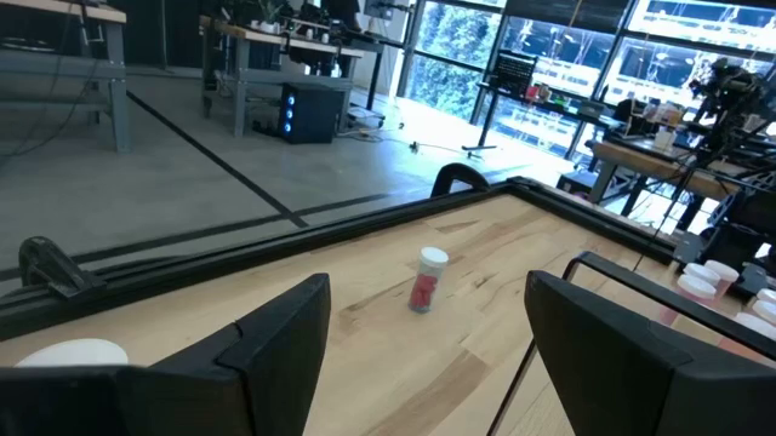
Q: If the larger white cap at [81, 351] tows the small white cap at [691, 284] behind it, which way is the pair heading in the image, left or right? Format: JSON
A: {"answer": "left"}
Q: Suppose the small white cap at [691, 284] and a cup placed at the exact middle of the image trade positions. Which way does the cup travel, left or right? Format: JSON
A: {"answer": "right"}
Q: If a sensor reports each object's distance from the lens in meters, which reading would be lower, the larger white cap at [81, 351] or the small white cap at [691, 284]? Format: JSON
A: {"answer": "the larger white cap"}
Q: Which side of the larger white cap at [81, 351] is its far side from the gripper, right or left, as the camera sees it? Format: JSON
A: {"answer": "left"}
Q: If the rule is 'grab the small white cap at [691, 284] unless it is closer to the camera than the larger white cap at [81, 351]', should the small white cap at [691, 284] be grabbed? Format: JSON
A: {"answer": "yes"}
